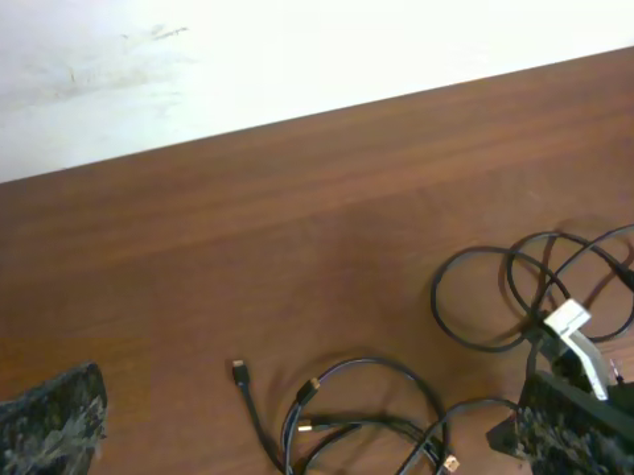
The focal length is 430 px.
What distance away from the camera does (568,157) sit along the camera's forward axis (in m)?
0.573

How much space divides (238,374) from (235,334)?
0.143 feet

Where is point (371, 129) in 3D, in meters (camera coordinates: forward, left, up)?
(0.591, -0.076, 0.148)

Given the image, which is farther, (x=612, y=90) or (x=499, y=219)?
(x=612, y=90)

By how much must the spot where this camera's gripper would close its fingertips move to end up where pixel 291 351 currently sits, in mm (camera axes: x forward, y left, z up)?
(376, 28, -92)

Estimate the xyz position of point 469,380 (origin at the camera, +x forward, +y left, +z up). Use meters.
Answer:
(0.458, -0.164, -0.154)

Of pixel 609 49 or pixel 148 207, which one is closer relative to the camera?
pixel 148 207

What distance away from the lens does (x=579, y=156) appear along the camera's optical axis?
0.574 m

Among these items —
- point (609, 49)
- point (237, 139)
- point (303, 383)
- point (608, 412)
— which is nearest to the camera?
point (608, 412)

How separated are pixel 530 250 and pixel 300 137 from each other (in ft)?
1.075

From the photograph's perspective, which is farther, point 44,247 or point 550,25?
point 550,25

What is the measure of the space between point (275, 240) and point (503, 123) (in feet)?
1.180

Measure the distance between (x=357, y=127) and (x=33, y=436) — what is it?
564mm

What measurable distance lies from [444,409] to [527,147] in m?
0.366

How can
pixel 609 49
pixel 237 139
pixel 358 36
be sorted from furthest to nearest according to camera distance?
pixel 609 49 > pixel 237 139 > pixel 358 36

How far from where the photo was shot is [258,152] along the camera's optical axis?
577mm

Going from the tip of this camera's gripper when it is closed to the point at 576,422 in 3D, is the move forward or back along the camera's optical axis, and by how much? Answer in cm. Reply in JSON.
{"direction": "back", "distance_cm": 1.9}

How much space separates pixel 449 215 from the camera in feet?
1.764

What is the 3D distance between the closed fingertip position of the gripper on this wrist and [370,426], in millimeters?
385

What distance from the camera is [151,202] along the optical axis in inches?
21.53

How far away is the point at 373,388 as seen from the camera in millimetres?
455

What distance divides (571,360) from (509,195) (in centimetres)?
26.6

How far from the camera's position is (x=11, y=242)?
526 millimetres

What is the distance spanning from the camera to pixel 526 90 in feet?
2.032

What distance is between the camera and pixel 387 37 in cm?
51.2

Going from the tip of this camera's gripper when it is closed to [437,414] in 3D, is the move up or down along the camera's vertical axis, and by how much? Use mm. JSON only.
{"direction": "down", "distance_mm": 151}

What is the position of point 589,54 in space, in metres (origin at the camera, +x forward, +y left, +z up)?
(0.646, -0.418, 0.280)
